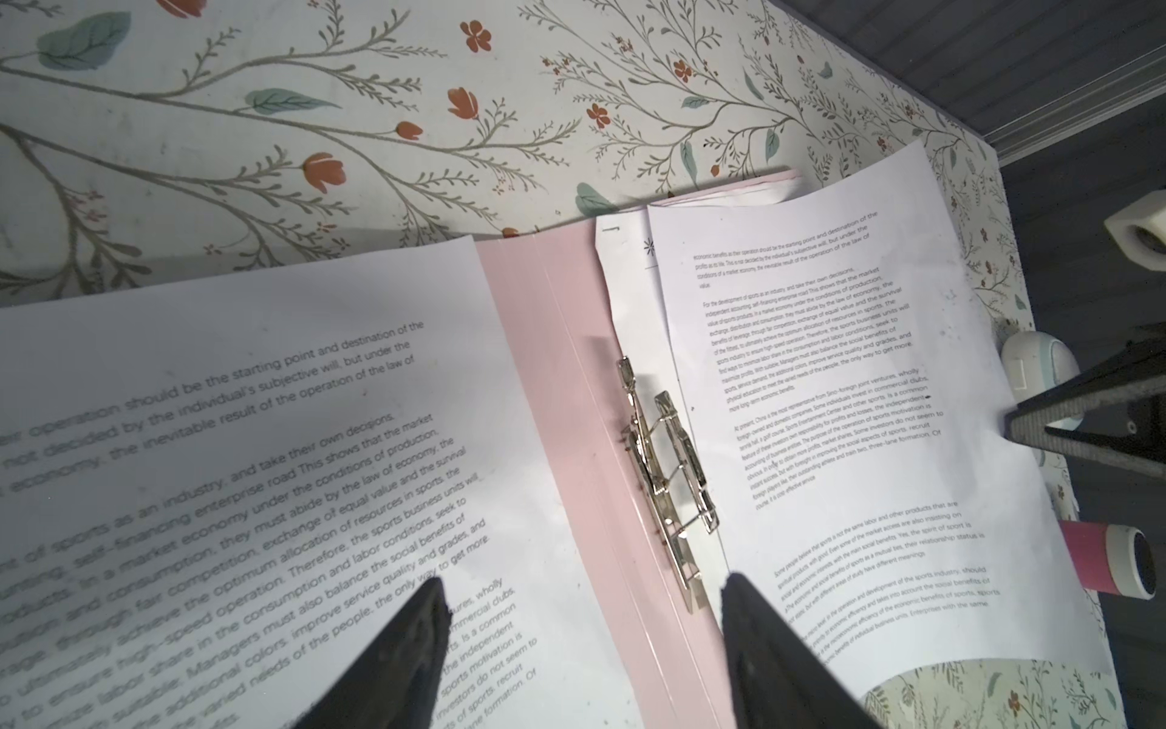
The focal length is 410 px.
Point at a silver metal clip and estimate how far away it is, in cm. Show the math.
Position in the image: (637, 434)
Opposite edges: (643, 490), (701, 469)
Span in the image = √((701 − 643)² + (490 − 469)²) = 62 px
Real span ≈ 3.0 cm
Distance = focal length × real span ÷ span in the image = 410 × 3.0 ÷ 62 = 19.8 cm
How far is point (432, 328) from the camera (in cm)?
17.3
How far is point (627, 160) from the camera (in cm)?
24.6
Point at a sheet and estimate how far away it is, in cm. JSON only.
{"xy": [896, 540], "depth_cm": 27.2}
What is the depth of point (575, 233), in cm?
21.8
